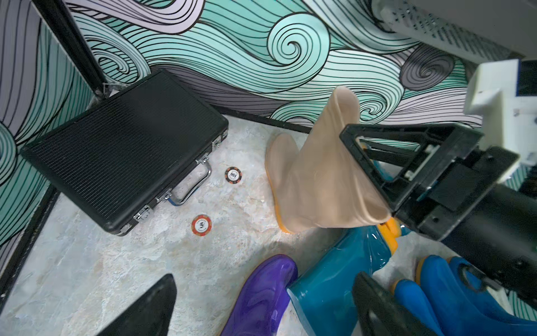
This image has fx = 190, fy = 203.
Query: In a list sorted by decreasing x-coordinate, would an object exactly at the image centre come before or after the black case located at [114, 158]?
Result: Before
Query: Suppose the beige boot gets carried past the red chip located at [202, 224] to its far side. Would it go right or left across the image?
Result: Left
Query: In a mirrored copy of this image, which would be further right, the red chip located at [202, 224] or the beige boot?
Result: The red chip
Query: If a ripple spread out evenly in all directions from the camera, which object would it pass first, the beige boot or the red chip located at [202, 224]?
Result: The beige boot
Query: Pushing the black case located at [114, 158] from its right side in the image, would it travel toward the edge or the middle of the photo?
Result: The edge
